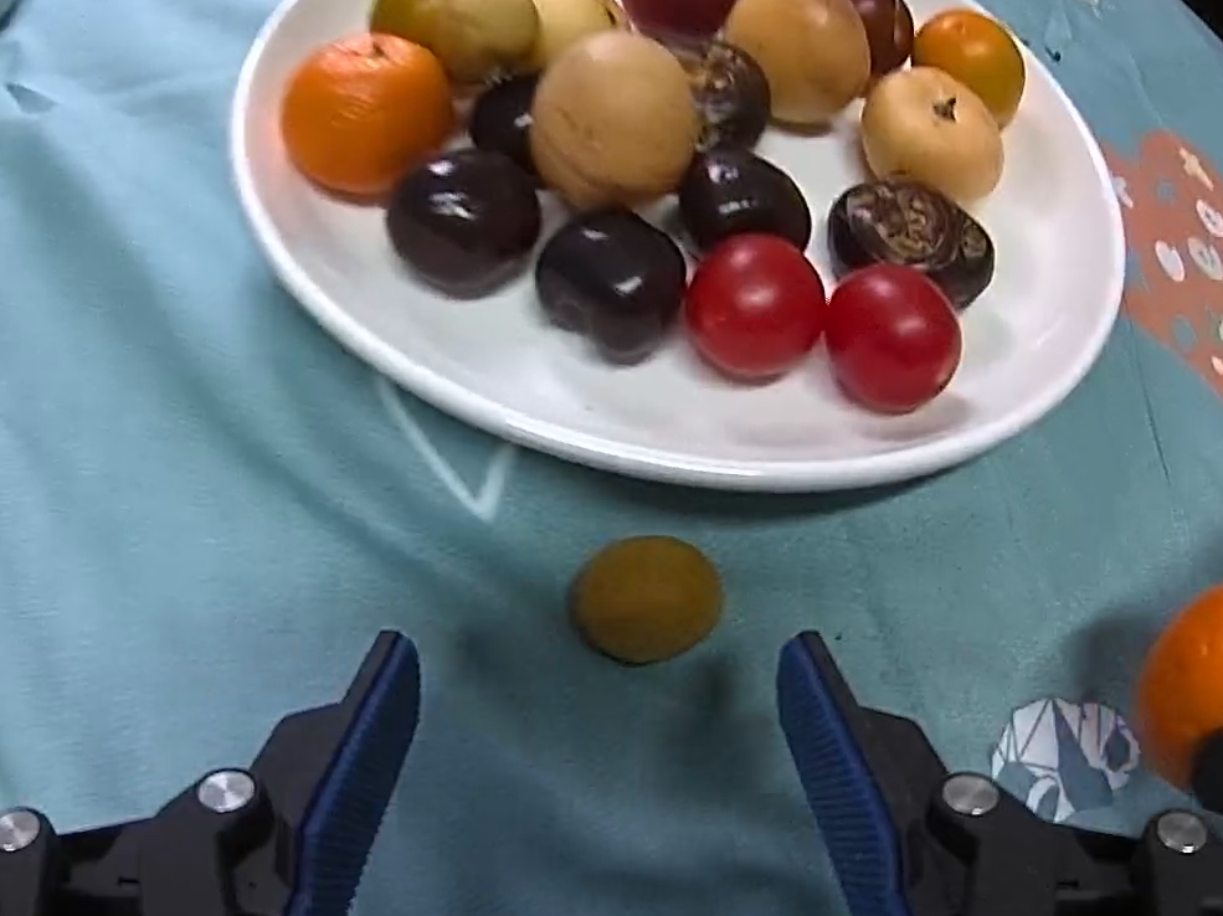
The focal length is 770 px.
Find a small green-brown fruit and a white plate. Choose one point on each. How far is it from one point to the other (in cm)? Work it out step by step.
Small green-brown fruit: pixel (647, 615), depth ≈ 13.7 cm
White plate: pixel (473, 395), depth ≈ 13.4 cm
Difference across the image ≈ 5.0 cm
Depth difference = 13.7 − 13.4 = 0.3 cm
Straight-line distance = √(difference across the image² + depth difference²) = √(5.0² + 0.3²) = 5.0 cm
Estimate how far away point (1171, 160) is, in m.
0.243
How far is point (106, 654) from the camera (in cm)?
13.7
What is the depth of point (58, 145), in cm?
19.5
